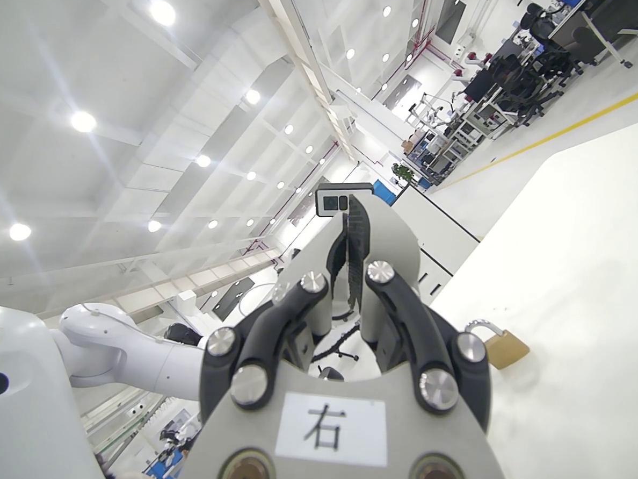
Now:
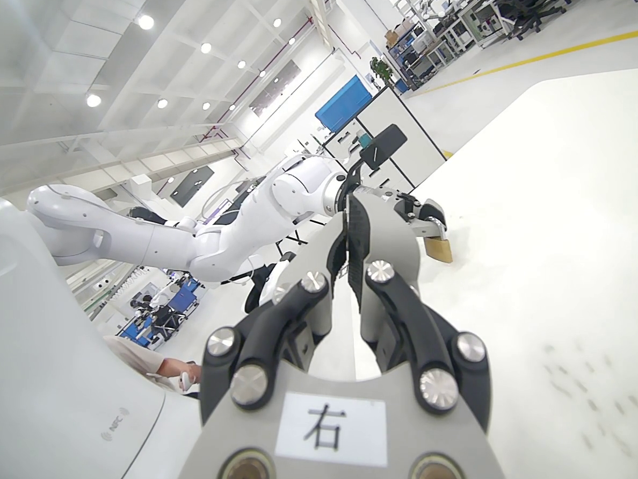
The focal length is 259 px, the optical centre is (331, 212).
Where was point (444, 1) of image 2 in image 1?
[448, 110]
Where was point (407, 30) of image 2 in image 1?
[420, 137]
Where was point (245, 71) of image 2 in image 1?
[284, 190]
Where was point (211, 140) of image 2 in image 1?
[253, 252]
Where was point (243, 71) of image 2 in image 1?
[282, 190]
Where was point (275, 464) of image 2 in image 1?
on the gripper
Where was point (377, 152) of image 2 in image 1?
hidden
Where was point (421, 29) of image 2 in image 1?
[432, 135]
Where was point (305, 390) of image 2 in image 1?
on the gripper
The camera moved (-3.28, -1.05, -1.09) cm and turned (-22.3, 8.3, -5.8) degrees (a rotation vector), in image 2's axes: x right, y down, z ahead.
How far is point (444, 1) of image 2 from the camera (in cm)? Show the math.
Same point in image 1: (448, 110)
Lens distortion: too large to triangulate
Estimated depth ≈ 545.4 cm
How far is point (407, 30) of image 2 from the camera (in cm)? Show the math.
Same point in image 1: (420, 137)
Lens distortion: small
With the camera's turn undone = (420, 137) rotated by (22.3, -8.3, 5.8) degrees = (407, 24)
Parallax in y = 24 - 30 = -6 px, too small to triangulate
Estimated depth ≈ 584.8 cm
